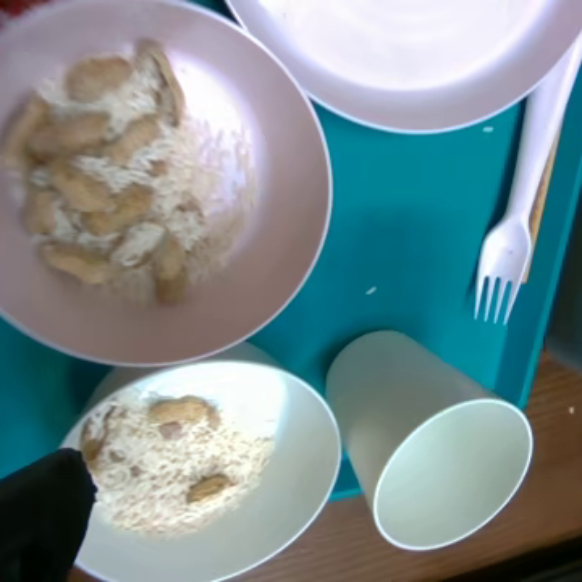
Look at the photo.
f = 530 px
### Sorting the image centre and the cup seen at (438, 438) by x ascending, which comes first, the object or the centre?
the centre

### If the gripper shifted slightly right, as seen from its camera, would its distance to the white fork seen at (506, 251) become smaller or larger?
smaller

